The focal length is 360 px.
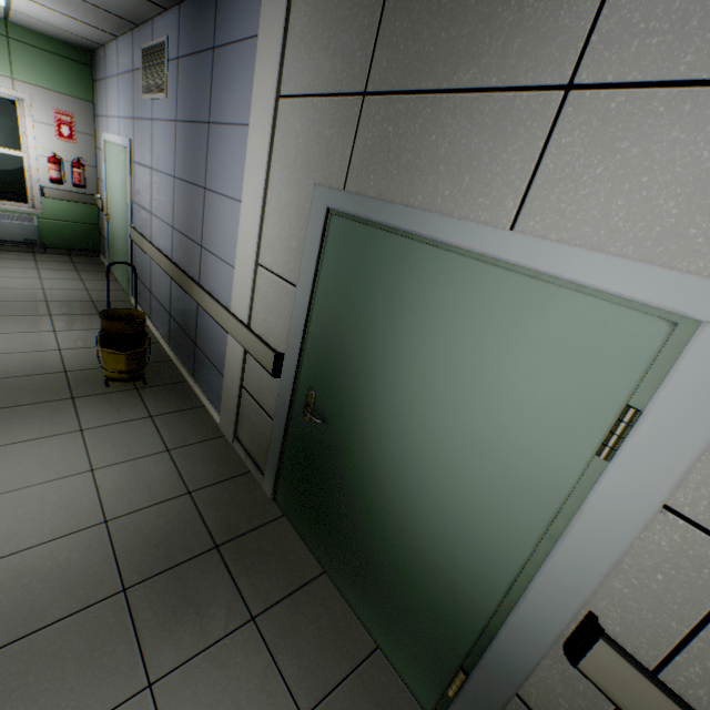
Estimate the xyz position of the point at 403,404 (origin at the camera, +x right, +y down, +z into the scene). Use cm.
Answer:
(22, 23, 163)

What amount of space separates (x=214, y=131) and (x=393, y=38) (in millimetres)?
1864

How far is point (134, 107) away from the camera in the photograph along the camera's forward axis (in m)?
4.30

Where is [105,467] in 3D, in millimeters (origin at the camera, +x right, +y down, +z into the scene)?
(-1818, 822, 2592)

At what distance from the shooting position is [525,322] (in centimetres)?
120

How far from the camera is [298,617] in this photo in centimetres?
199

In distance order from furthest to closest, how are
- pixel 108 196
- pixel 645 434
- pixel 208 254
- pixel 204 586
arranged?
pixel 108 196 → pixel 208 254 → pixel 204 586 → pixel 645 434

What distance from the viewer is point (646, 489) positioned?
0.99 meters

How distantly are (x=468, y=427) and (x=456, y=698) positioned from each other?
124cm

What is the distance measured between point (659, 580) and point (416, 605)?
1.05m

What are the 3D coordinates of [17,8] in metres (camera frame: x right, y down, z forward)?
(-4.11, -4.22, 4.32)

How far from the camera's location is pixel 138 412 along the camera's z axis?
321 centimetres

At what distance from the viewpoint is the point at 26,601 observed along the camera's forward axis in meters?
1.77

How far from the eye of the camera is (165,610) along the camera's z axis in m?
1.87

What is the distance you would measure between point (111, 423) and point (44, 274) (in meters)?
4.20

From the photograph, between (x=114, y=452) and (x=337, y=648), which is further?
(x=114, y=452)

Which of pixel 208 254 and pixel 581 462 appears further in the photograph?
pixel 208 254

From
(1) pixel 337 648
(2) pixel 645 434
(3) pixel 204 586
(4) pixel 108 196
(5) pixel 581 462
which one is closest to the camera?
(2) pixel 645 434

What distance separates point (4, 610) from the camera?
67.6 inches

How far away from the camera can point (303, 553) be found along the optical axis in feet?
7.71

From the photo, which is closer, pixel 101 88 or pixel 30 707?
pixel 30 707

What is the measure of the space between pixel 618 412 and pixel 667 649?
0.69 meters

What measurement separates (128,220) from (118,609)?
197 inches
